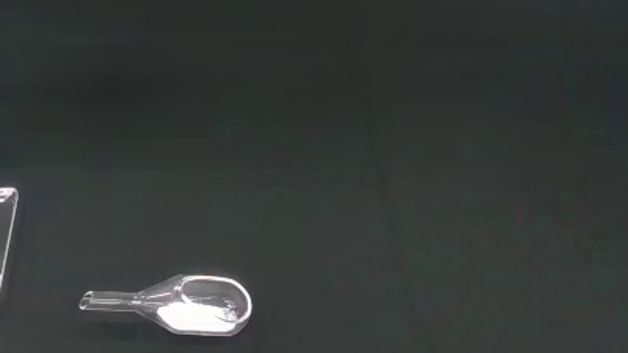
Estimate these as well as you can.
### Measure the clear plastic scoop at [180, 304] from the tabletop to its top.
Approx. 0.6 inches.

